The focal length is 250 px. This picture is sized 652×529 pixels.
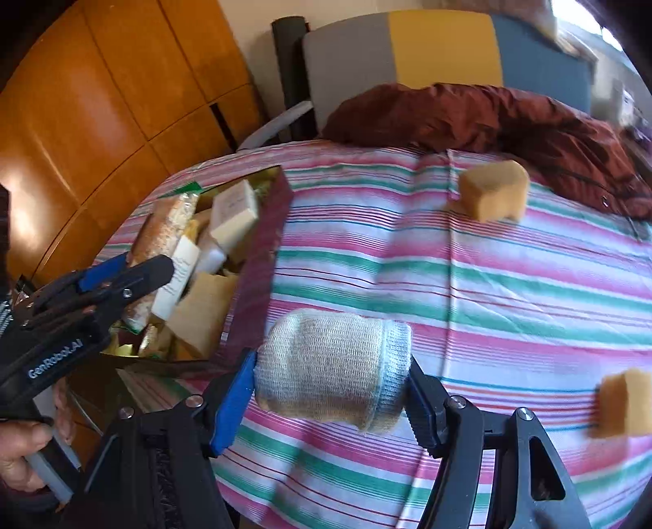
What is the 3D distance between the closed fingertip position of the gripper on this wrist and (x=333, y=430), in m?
0.069

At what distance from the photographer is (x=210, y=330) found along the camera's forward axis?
0.584ft

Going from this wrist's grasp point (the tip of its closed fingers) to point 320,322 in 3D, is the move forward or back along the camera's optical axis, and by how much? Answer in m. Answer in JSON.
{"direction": "back", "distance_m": 0.020}

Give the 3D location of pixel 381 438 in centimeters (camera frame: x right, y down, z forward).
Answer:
(3.7, 10.1, 14.0)

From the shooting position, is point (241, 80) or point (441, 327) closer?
point (441, 327)

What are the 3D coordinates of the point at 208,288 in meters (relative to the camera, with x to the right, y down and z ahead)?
(-0.101, 0.003, 0.204)

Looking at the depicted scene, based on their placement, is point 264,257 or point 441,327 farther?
point 264,257

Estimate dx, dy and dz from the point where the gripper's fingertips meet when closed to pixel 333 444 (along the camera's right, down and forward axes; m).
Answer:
(0.005, 0.072, 0.018)

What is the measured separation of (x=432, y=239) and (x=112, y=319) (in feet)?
0.855

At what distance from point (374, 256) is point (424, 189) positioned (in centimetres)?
12.6

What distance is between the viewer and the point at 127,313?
116mm

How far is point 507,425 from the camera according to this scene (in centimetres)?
6.0

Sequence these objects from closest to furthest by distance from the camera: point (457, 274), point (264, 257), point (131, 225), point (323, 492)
1. point (323, 492)
2. point (457, 274)
3. point (264, 257)
4. point (131, 225)

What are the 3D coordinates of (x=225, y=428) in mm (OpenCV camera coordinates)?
(-34, 49, 71)

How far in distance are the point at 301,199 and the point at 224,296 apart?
192 mm

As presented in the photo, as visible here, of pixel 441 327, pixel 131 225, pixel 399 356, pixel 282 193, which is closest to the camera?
pixel 399 356

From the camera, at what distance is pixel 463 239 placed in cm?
21.7

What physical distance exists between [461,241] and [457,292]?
0.201ft

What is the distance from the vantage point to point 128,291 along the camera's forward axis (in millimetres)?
105

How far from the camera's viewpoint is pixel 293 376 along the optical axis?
99 mm

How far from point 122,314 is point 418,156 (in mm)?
417

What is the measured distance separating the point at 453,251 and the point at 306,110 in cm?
95.1

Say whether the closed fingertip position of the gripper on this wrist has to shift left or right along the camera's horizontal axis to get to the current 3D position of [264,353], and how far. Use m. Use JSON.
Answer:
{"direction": "left", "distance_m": 0.028}

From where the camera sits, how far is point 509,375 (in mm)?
137

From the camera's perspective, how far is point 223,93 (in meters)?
0.943

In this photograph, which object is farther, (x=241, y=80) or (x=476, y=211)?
(x=241, y=80)

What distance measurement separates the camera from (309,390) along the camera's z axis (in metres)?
0.097
